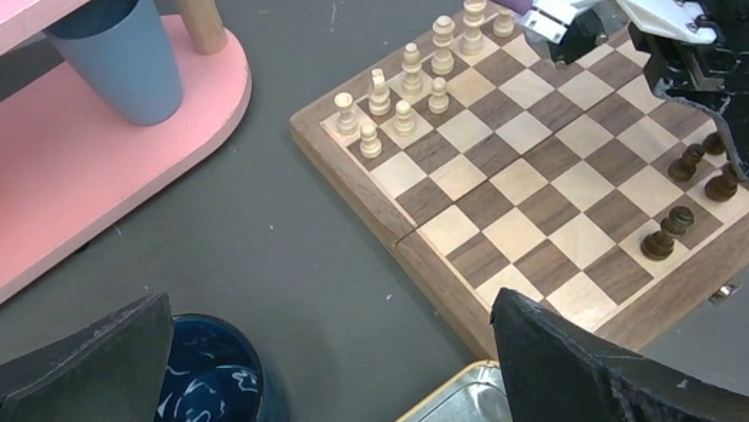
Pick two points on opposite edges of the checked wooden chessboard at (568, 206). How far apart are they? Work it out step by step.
Real size ≈ 27.8 cm
Edges: (423, 35), (669, 324)
Size in the image = √((669 - 423)² + (324 - 35)²) = 380 px
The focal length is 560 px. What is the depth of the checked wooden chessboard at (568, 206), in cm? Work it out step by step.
Depth = focal length × real size / size in the image = 560 × 27.8 / 380 = 41.0 cm
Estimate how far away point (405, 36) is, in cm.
50.0
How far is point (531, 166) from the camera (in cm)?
39.0
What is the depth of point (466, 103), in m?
0.425
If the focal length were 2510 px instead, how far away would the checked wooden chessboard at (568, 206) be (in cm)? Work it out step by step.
Depth = focal length × real size / size in the image = 2510 × 27.8 / 380 = 183.6 cm
